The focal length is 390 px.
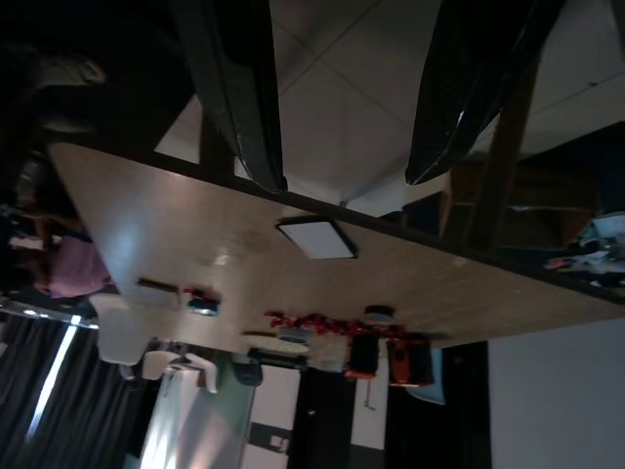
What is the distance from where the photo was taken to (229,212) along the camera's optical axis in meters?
0.399

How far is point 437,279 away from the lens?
0.506m

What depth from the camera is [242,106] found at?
70mm

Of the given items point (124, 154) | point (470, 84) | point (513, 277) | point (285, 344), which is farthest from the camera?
point (285, 344)

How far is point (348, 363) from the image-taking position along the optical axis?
2.804 ft

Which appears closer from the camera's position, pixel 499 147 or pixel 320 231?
pixel 320 231

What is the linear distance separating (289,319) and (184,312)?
0.284 meters

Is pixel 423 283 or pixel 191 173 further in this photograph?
pixel 423 283

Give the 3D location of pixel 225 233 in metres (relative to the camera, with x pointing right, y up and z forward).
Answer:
(-0.101, 0.010, 0.452)

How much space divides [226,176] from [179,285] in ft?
1.455

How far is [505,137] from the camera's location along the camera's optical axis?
0.668 m

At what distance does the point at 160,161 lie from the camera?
33.7cm

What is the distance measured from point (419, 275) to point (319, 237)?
0.155 meters

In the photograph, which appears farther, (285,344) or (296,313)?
(285,344)

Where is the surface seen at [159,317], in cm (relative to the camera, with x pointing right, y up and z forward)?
(-41.9, -20.8, 106.5)

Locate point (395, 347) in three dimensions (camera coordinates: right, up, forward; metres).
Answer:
(0.178, -0.228, 0.836)

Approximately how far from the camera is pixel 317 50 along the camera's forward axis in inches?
48.01

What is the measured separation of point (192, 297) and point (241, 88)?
2.528 ft

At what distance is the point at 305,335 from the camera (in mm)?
968

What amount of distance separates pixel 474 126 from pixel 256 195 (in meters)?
0.295

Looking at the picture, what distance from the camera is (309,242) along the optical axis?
0.441 m

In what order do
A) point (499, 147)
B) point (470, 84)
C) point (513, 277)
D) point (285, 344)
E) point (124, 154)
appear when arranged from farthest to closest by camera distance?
point (285, 344) → point (499, 147) → point (513, 277) → point (124, 154) → point (470, 84)

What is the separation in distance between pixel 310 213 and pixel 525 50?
316 mm
